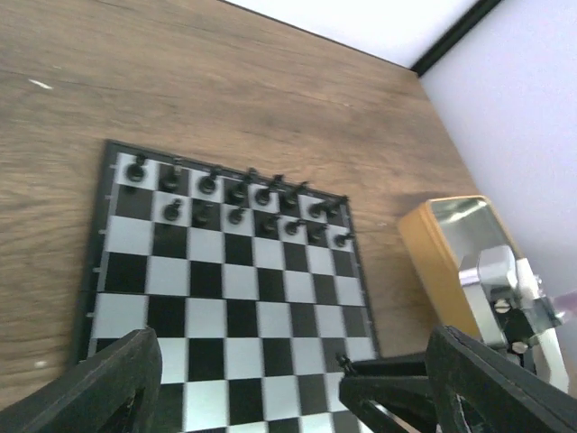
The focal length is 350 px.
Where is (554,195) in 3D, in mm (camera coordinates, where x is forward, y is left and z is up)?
(657, -494, 46)

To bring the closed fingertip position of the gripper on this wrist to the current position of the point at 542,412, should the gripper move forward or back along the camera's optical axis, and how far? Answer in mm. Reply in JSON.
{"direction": "back", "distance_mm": 41}

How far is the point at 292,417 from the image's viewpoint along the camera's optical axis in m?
0.285

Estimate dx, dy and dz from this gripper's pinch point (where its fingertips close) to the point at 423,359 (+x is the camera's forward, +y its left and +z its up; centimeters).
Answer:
(11.7, -7.9, -5.0)

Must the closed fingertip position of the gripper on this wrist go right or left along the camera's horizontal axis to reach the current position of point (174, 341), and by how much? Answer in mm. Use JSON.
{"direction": "left", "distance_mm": 89}

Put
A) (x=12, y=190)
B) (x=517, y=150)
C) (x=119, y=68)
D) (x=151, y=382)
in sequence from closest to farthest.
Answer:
(x=151, y=382)
(x=12, y=190)
(x=119, y=68)
(x=517, y=150)

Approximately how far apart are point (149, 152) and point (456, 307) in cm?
40.0

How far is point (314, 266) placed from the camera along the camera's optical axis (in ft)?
1.217

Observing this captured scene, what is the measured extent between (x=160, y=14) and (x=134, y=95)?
15.8 centimetres

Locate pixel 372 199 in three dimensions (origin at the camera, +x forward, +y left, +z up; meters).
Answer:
(0.508, -0.116, 0.028)

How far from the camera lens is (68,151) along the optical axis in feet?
1.010

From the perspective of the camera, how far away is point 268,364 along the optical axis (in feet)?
0.967

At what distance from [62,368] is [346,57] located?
0.660m

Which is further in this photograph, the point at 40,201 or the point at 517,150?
the point at 517,150

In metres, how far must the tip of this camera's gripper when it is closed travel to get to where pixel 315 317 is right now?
0.256

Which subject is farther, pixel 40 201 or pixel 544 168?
pixel 544 168

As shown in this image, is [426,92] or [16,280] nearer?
[16,280]

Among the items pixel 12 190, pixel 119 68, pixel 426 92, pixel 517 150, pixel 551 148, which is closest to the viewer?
pixel 12 190

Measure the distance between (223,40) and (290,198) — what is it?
0.274 meters

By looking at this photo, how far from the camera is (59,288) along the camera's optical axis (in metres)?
0.256

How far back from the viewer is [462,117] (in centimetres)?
79.5

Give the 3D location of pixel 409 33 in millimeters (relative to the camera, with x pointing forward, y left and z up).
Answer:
(771, -259, 409)

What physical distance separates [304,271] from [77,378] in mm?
302

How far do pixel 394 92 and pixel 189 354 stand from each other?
645 mm

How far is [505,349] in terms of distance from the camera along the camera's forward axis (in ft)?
0.517

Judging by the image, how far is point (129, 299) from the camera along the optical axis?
0.862 feet

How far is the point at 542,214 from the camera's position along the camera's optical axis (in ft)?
2.208
